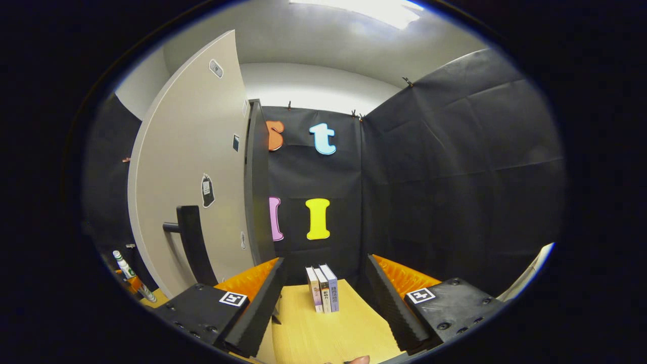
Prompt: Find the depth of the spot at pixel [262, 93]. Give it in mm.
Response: 1033 mm.

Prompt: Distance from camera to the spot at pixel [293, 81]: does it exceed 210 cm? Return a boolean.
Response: False

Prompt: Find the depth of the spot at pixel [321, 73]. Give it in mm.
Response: 1230 mm.

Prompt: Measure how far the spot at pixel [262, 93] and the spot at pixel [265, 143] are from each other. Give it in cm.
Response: 79.8 cm.

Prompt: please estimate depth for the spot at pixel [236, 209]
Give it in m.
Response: 0.323 m.

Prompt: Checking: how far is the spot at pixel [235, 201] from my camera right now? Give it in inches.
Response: 12.7 in.

